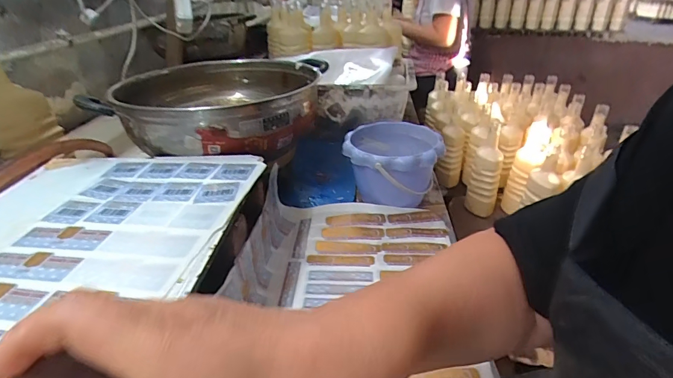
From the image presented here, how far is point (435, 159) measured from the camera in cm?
59.6

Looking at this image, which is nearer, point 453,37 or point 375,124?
point 375,124

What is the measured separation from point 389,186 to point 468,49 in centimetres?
183.7

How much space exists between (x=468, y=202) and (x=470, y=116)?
373mm

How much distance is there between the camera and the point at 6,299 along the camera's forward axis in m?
0.334

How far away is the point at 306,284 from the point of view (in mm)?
514

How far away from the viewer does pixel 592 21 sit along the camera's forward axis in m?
2.302

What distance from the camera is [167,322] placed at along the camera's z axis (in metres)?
0.160

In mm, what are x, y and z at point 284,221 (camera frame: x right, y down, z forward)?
(-80, 49, 612)

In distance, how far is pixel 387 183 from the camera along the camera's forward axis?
0.628 m

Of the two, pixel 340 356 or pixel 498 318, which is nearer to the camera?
pixel 340 356

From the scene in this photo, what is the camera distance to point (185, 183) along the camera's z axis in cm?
48.4

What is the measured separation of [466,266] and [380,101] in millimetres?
621

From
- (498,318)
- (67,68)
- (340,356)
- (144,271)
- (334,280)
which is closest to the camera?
(340,356)

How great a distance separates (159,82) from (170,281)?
0.472 m

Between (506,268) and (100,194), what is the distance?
1.483 feet

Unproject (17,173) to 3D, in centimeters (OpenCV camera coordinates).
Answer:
(-43.0, -2.2, 54.0)

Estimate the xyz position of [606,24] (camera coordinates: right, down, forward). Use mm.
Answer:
(1512, -922, 2239)

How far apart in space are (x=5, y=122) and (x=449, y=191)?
1.139 metres

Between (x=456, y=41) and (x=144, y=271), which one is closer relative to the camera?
(x=144, y=271)

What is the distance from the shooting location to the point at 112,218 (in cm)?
43.1

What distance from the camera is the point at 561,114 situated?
54.78 inches

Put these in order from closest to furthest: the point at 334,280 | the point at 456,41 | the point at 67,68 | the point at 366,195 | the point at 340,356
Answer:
the point at 340,356, the point at 334,280, the point at 366,195, the point at 67,68, the point at 456,41
